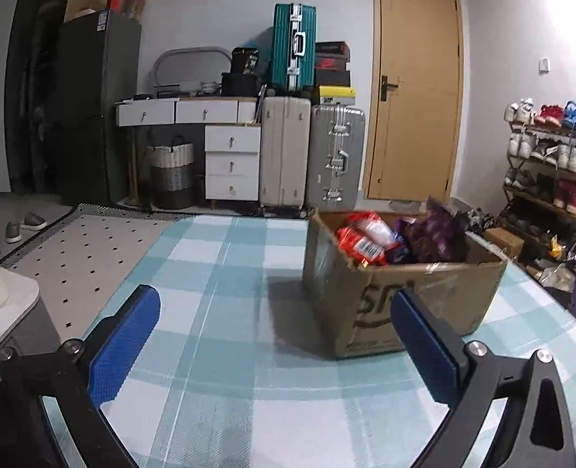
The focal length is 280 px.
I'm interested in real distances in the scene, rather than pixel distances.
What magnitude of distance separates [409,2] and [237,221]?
2.677 m

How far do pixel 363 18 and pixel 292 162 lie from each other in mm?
1498

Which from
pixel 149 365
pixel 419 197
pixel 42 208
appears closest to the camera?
pixel 149 365

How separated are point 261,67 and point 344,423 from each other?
2.259m

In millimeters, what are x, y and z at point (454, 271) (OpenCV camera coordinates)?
(171, 42, 249)

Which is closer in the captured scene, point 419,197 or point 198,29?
point 198,29

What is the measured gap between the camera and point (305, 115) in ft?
5.429

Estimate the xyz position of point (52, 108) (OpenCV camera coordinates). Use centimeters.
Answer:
(-188.8, -95.5, 144.8)

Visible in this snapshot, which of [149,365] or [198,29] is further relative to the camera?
[198,29]

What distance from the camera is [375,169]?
2.371 meters

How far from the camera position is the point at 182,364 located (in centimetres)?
25.3

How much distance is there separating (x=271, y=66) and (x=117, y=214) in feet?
5.139

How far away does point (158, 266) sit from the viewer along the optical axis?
0.423 metres

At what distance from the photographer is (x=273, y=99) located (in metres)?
1.614

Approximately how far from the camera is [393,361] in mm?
280

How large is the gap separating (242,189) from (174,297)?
153.7 centimetres

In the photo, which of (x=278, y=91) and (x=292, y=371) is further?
(x=278, y=91)

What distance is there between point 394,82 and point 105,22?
238.0 centimetres

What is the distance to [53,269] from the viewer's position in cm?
111.9

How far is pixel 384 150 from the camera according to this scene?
7.567 feet

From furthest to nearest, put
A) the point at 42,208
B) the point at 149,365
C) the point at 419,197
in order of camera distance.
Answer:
the point at 419,197, the point at 42,208, the point at 149,365

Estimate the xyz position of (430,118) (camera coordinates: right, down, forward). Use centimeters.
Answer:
(135.1, -104.5, 219.8)

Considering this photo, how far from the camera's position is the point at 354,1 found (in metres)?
1.718
